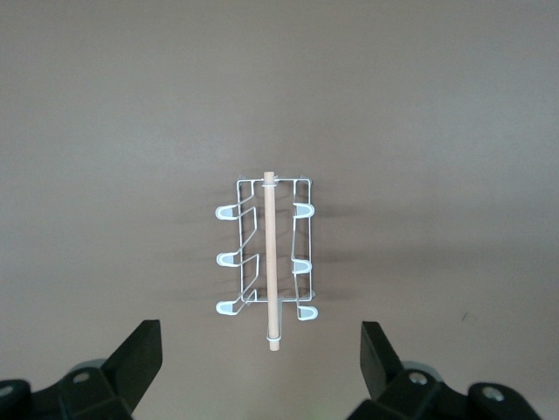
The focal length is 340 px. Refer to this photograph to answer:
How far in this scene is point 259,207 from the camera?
24.52 inches

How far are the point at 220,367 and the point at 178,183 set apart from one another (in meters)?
0.369

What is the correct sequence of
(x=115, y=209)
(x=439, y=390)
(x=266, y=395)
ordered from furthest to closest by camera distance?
(x=266, y=395) → (x=115, y=209) → (x=439, y=390)

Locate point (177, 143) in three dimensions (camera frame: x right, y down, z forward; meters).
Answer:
(-0.190, -0.127, 0.614)

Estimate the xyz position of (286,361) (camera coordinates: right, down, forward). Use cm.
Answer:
(0.7, 29.0, 66.2)

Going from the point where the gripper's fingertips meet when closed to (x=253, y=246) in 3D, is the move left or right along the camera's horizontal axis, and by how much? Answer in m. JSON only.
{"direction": "left", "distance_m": 0.043}

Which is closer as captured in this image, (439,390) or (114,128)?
(439,390)

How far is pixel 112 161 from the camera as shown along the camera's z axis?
619 mm

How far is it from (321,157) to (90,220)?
17.64 inches

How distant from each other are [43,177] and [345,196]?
562mm

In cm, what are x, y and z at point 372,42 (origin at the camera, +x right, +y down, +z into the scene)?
(15.7, -29.8, 58.6)

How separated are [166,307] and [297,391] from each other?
1.008 ft

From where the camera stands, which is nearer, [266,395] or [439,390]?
[439,390]

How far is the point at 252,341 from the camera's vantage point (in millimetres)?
658

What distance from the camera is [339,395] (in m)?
0.669

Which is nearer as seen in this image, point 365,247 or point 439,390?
point 439,390

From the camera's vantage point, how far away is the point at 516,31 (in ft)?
1.901

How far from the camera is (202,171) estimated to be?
2.030 feet

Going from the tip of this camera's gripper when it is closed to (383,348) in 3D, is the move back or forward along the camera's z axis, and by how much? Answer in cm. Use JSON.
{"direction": "back", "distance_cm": 4.1}

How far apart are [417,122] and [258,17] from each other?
334 millimetres

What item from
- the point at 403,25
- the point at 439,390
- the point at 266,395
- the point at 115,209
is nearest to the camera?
the point at 439,390

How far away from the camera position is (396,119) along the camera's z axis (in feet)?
1.973

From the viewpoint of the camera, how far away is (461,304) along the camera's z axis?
0.642 metres

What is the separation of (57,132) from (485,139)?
777mm

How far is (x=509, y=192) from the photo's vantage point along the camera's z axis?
614mm

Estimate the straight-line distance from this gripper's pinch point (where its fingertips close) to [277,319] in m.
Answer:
0.319

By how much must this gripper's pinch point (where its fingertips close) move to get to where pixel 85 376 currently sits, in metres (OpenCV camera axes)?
(-0.051, -0.012, -0.060)
